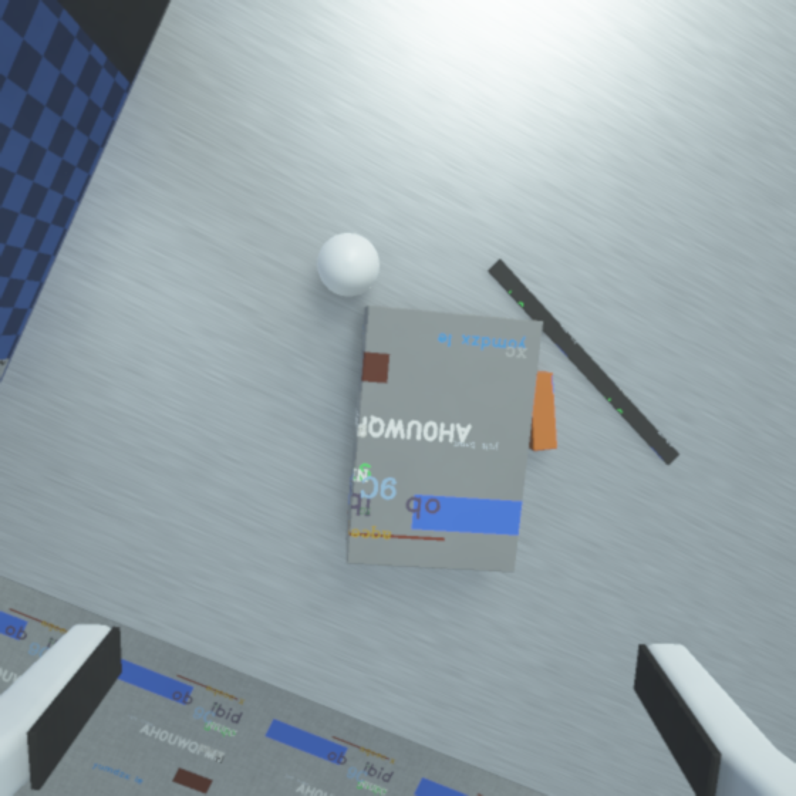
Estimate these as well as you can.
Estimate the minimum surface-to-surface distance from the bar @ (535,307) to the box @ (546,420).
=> approximately 18 mm
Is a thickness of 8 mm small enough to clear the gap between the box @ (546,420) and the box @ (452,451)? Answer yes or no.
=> no
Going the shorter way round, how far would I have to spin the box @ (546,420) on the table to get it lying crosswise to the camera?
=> approximately 85 degrees
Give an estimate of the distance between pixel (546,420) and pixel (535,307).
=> approximately 78 mm
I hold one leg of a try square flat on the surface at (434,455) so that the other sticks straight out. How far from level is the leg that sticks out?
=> approximately 90 degrees
